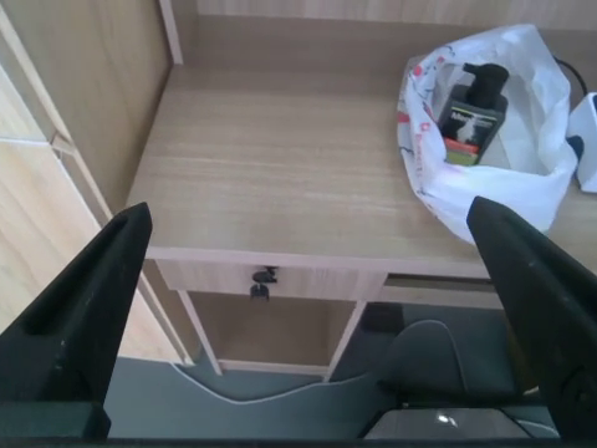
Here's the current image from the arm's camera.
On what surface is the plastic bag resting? It is resting on a light wood-grain desktop.
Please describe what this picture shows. Between the dark jaws of a gripper, the picture shows a light wooden desk with a white plastic bag holding a dark pump bottle, above a drawer with keys in its lock.
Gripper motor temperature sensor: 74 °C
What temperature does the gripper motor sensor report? 74 °C
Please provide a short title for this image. Gripper View of a Wooden Desk
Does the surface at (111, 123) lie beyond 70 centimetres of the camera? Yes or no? No
